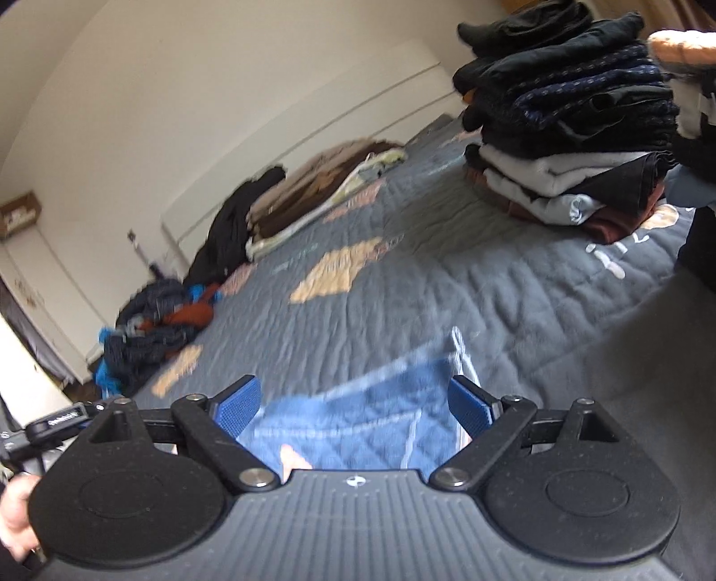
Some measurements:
Q: How much depth separates the blue garment located at (x=358, y=424) from pixel (x=340, y=70)? (in metres)
A: 1.08 m
Q: Can you tell how far pixel (x=317, y=67) is from the camera? (in metres)
A: 1.36 m
Q: Does pixel (x=115, y=132) lie farther from the camera than pixel (x=365, y=220)?
A: yes
Q: How far does the camera sit from pixel (x=254, y=155)? (in metres)
A: 1.53 m
Q: which is deeper pixel (x=356, y=28) or pixel (x=611, y=405)
A: pixel (x=356, y=28)
